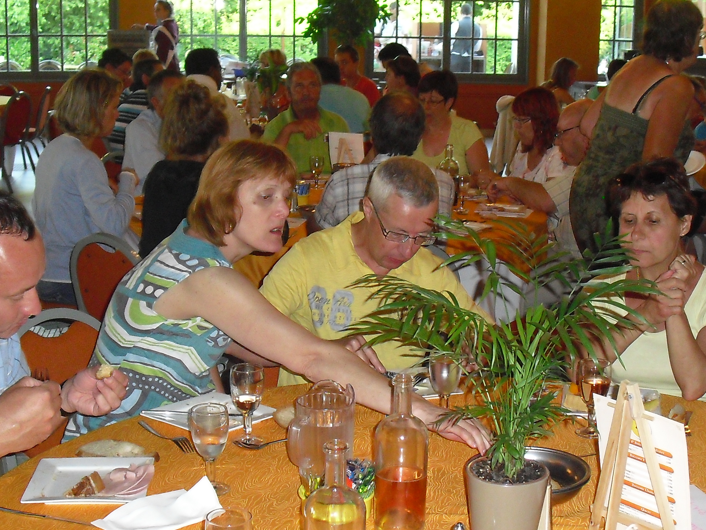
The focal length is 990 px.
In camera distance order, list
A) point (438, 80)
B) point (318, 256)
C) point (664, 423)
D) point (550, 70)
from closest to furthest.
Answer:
point (664, 423) → point (318, 256) → point (438, 80) → point (550, 70)

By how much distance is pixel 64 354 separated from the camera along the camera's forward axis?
2659 millimetres

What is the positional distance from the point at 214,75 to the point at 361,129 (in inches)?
65.8

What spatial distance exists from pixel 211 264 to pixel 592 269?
99 centimetres

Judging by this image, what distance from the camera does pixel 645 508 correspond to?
1689 millimetres

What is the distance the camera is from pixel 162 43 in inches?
476

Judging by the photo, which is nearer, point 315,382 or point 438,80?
point 315,382

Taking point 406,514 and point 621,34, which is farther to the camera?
point 621,34

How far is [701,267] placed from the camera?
280cm

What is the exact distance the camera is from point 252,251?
106 inches

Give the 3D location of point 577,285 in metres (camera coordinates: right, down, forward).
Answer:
(0.39, 0.04, 1.72)

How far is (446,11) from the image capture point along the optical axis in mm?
15751

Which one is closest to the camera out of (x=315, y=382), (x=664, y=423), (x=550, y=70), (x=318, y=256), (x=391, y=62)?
(x=664, y=423)

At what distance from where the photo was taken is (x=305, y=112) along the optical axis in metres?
6.58

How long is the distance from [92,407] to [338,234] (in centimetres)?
118

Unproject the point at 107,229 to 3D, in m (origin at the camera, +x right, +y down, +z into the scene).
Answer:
(-1.19, -0.17, 4.81)

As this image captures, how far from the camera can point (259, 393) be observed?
2.22 m

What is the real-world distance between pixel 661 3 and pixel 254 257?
2020mm

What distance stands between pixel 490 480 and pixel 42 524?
2.66 ft

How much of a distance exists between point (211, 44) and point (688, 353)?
44.7ft

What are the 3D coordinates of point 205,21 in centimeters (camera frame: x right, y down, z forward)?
(-228, -374, 1536)

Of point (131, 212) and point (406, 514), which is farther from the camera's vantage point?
point (131, 212)

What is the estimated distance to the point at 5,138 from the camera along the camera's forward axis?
10.9 m
